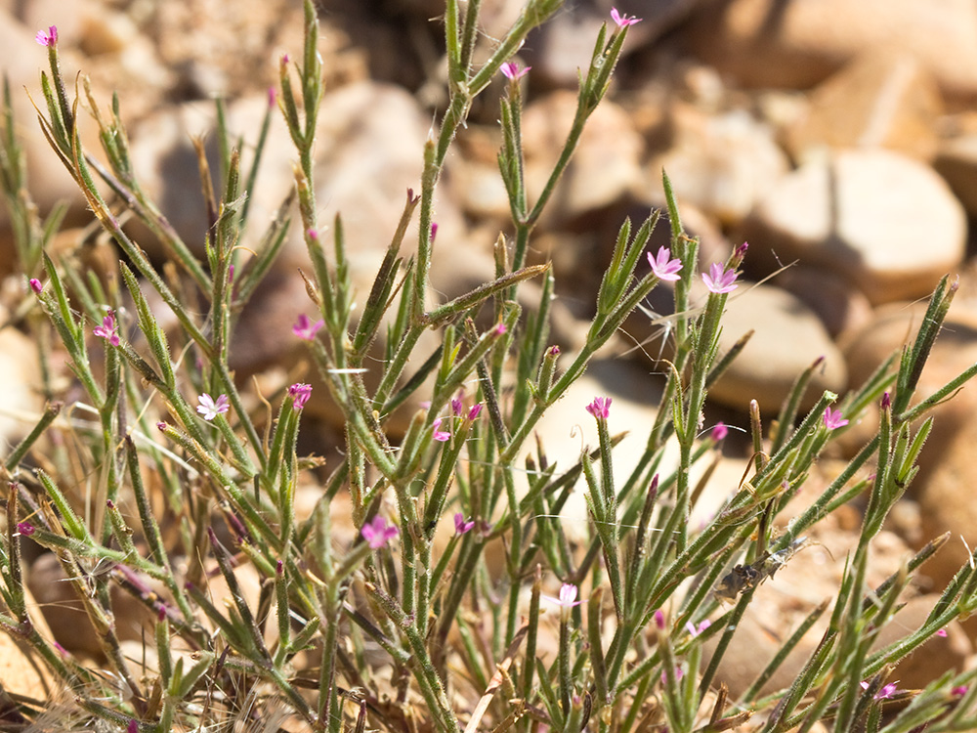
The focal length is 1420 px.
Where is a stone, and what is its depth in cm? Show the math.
Location: (862, 224)
Edge pixels: (750, 214), (965, 232)
Span in pixels = sqrt((965 - 750)**2 + (232 - 214)**2) = 216 px
True span ~ 3.9 cm
Depth = focal length * true span / span in pixels = 1420 * 3.9 / 216 = 25.6 cm
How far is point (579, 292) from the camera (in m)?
0.255
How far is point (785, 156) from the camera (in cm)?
28.5
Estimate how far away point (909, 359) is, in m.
0.142
